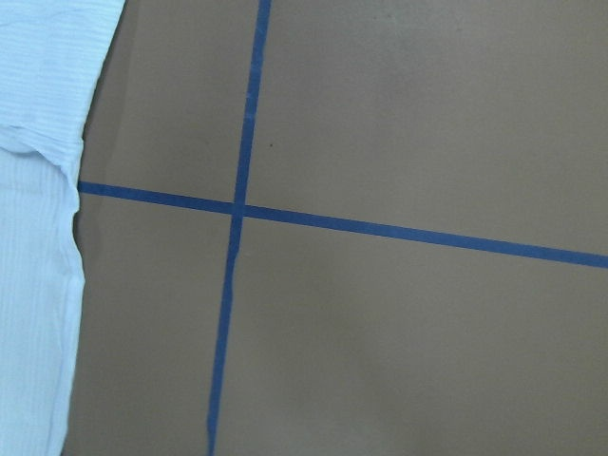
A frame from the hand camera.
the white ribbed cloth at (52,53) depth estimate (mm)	365
